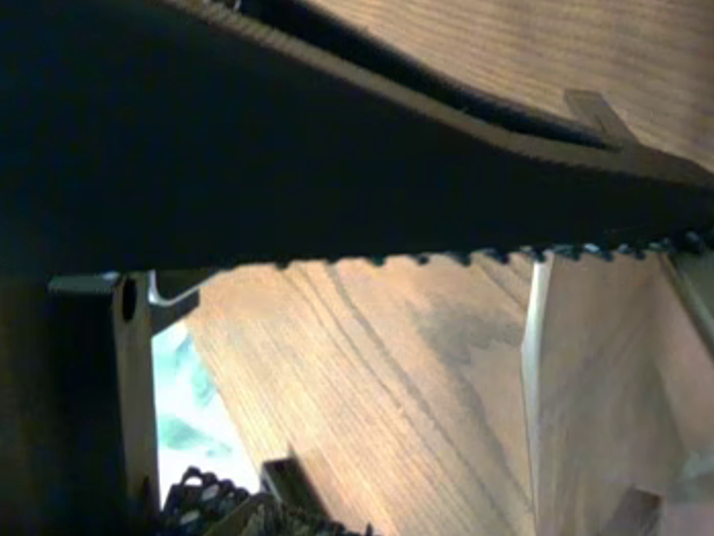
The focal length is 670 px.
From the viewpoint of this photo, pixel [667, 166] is 62 millimetres away.
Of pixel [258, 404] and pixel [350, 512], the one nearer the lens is pixel [350, 512].
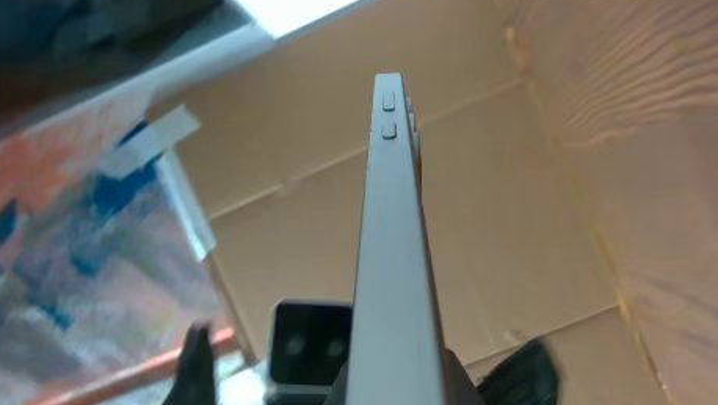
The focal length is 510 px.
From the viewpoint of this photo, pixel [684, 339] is 586 millimetres away.
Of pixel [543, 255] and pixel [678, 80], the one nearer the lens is pixel [678, 80].
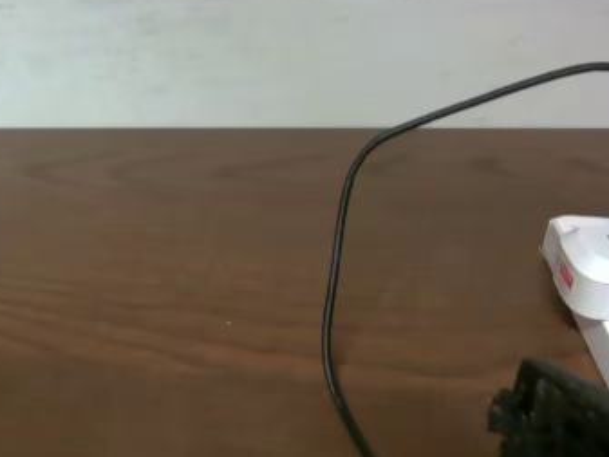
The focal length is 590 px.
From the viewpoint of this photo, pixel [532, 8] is 555 millimetres away.
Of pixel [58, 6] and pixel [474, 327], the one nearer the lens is pixel [474, 327].
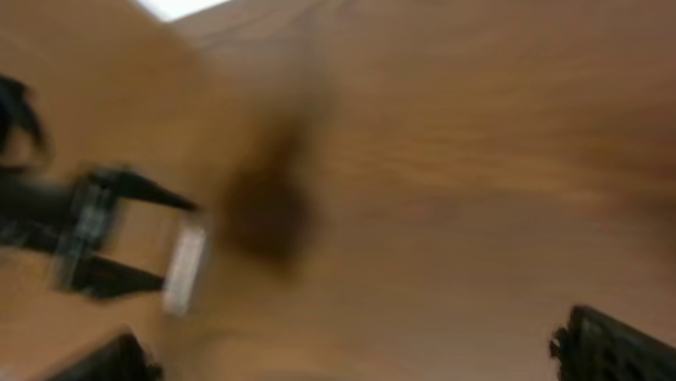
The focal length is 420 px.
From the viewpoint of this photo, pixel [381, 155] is 419 millimetres away.
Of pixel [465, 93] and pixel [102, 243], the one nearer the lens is pixel [102, 243].
